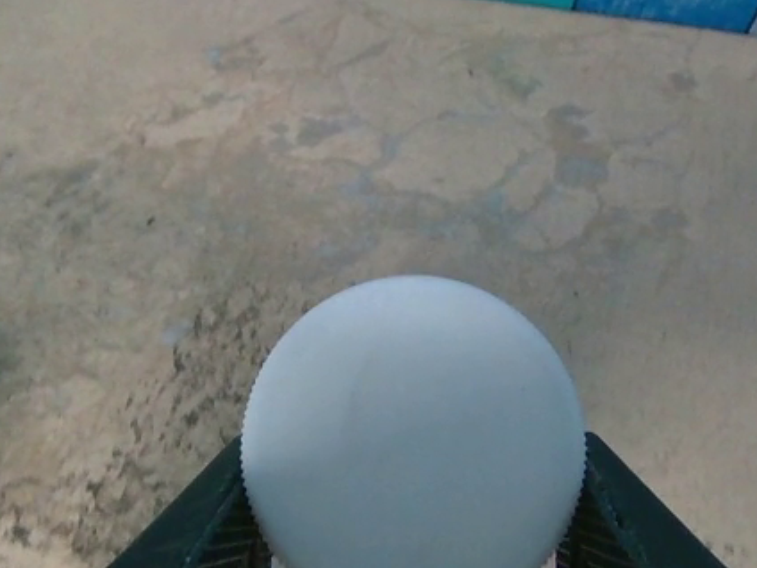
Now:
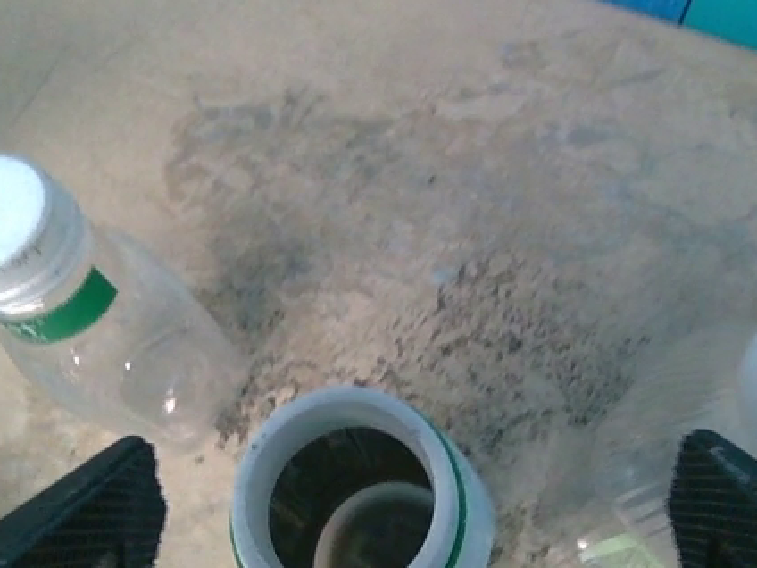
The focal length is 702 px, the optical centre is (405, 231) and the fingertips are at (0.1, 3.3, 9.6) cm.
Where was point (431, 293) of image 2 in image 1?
[165, 356]
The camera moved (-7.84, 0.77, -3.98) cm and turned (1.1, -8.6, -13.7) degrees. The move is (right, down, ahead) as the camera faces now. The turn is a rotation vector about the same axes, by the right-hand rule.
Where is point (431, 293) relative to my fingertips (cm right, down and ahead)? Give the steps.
Match in image 1: (165, 356)
Lens distortion: small
Without the rotation = (165, 356) rotated by (-1.1, 8.6, 13.7) degrees = (253, 318)
Parallax in x = 253 − 431 = -178 px
Pixels from centre = 253 − 405 = -152 px
Depth = (focal length × move right − pixels from centre × move ahead) ÷ parallax = (702 × (-7.84) − (-152) × (-3.98)) ÷ (-178) = (-5503.68 − 604.96) ÷ (-178) = -6108.64 ÷ (-178) = 34.3 cm
Right of the camera = (x − centre x) × depth ÷ focal length = (431 − 405) × 34.3 ÷ 702 = 1.3 cm
Down from the camera = (y − centre y) × depth ÷ focal length = (293 − 231) × 34.3 ÷ 702 = 3.0 cm
From the fingertips = (right, down, depth) − fingertips = (1.3, 3.0, 34.3) − (0.1, 3.3, 9.6) = (1.2, -0.3, 24.7) cm
Between the fingers? no
